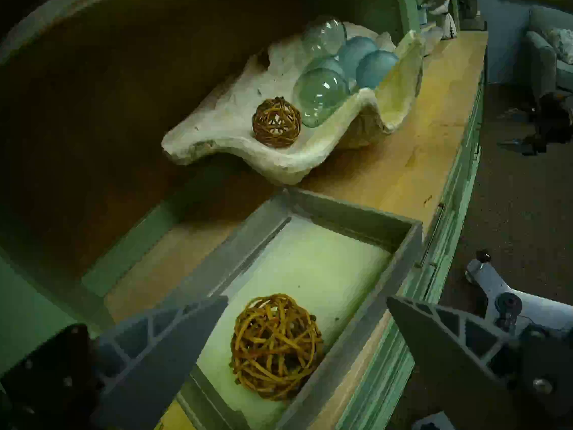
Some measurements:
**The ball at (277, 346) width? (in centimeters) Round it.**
To fit around the ball at (277, 346), the fingers should spread 7 centimeters.

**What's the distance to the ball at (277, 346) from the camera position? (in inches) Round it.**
The camera sees the ball at (277, 346) at a depth of 7 inches.

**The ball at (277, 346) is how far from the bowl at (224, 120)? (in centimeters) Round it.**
As the crow flies, the bowl at (224, 120) to the ball at (277, 346) is 36 centimeters.

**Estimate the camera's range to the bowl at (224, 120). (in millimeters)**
Along the camera's viewing axis, the bowl at (224, 120) is 393 millimeters out.

